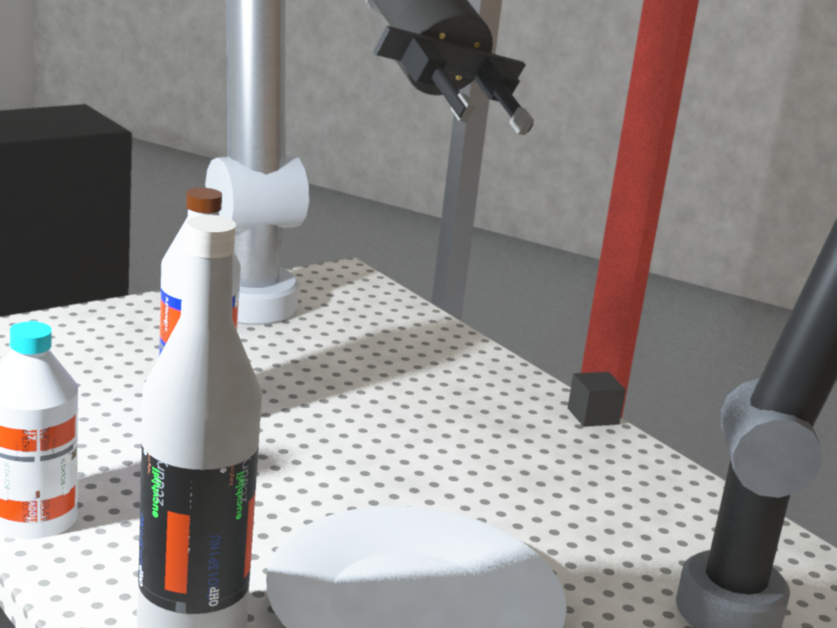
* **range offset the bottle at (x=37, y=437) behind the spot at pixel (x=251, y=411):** 5 inches.
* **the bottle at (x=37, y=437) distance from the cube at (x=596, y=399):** 21 inches.
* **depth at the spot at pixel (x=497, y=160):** 176 inches.
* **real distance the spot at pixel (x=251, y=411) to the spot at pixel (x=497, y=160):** 145 inches.
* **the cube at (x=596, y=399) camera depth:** 51 inches.
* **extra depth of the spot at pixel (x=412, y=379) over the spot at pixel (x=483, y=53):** 11 inches.
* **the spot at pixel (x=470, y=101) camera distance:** 39 inches.
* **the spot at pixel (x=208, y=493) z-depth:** 34 inches.
